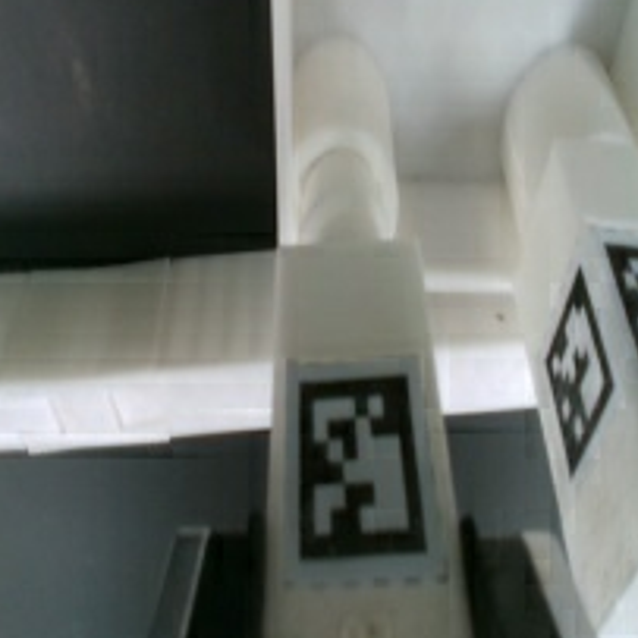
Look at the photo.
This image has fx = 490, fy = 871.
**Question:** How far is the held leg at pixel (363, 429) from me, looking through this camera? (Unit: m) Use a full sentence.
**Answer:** The camera is separated from the held leg at pixel (363, 429) by 0.075 m.

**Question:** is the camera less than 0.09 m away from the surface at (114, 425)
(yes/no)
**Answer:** No

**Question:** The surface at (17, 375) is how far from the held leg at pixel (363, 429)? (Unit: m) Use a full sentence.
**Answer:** Measured in 3D, the distance from the held leg at pixel (363, 429) to the surface at (17, 375) is 0.137 m.

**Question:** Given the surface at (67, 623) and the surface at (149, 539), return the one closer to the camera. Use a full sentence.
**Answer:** In this photo, of the surface at (67, 623) and the surface at (149, 539), the one closer to the camera is the surface at (149, 539).

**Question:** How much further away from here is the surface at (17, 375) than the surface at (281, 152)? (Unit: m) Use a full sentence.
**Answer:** Depth-wise, the surface at (17, 375) exceeds the surface at (281, 152) by 0.032 m.

